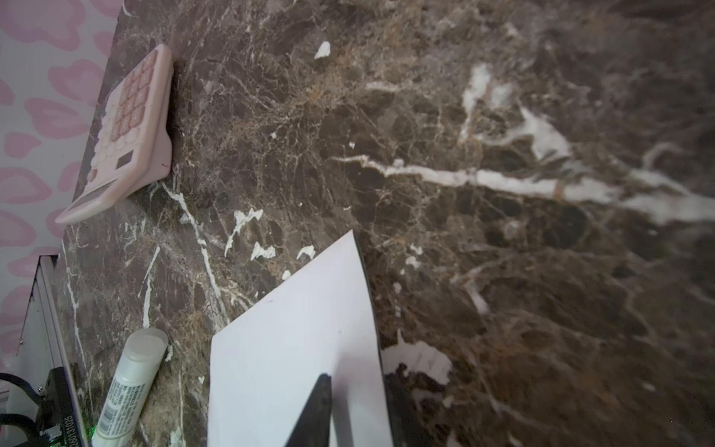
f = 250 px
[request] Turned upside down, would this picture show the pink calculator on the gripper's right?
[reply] yes
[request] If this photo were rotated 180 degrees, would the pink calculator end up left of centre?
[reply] no
